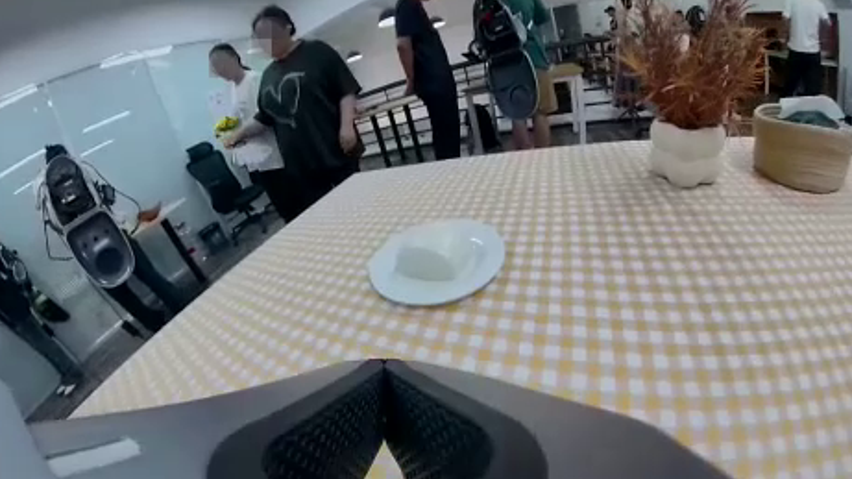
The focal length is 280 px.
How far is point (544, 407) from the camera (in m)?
0.061
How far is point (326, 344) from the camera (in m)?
0.253
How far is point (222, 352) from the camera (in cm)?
27.7
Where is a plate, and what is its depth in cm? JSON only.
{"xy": [433, 263], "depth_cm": 31.8}
